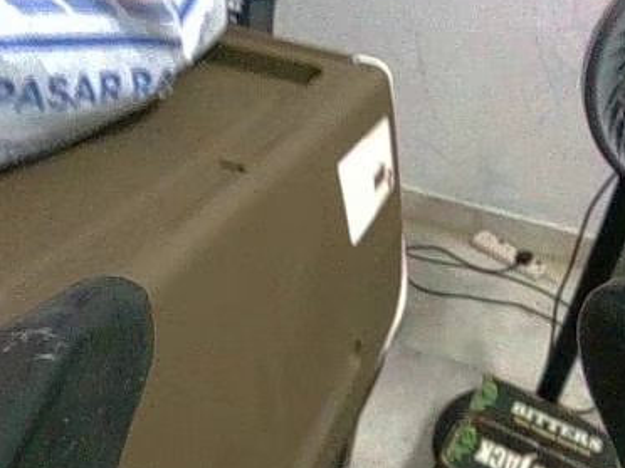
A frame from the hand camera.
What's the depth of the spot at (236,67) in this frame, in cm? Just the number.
44.7

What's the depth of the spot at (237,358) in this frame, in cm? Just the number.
29.0

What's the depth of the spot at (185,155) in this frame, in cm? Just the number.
33.4

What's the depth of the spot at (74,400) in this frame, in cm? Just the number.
7.1

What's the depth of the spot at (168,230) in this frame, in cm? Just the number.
26.3

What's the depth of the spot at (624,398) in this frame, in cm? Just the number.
8.7

